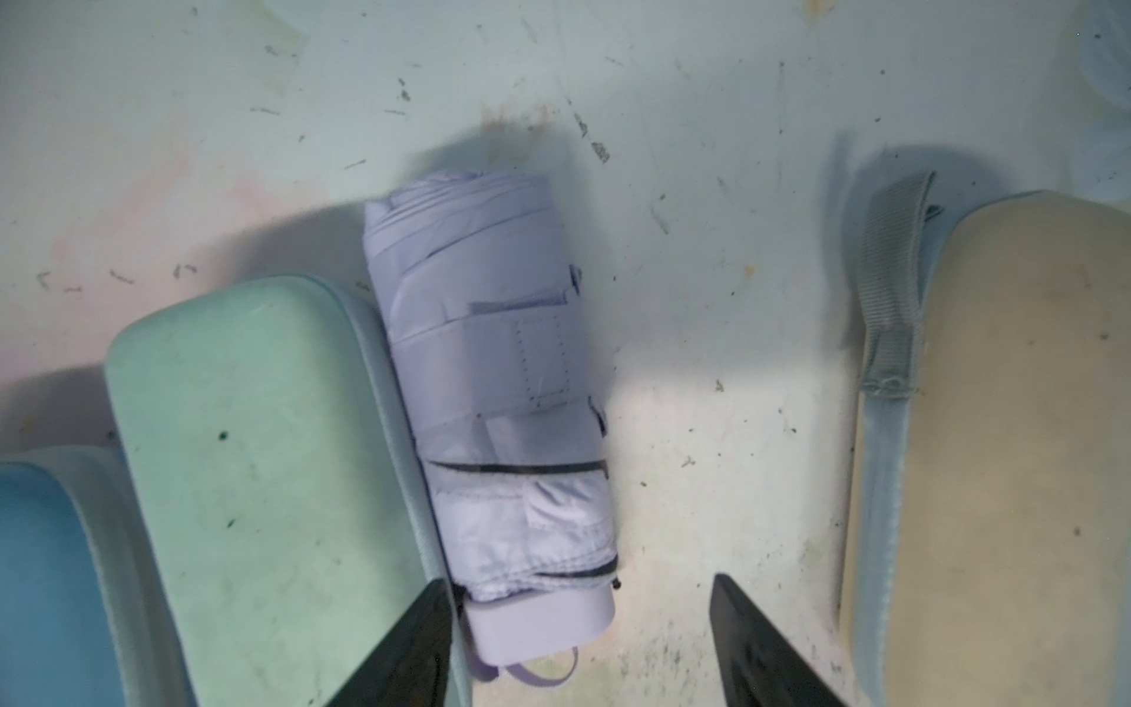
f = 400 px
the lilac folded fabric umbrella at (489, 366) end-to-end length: 6 inches.
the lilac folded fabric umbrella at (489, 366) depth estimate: 5 inches.
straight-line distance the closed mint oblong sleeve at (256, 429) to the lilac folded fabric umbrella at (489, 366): 3 inches.
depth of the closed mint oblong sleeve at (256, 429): 5 inches.
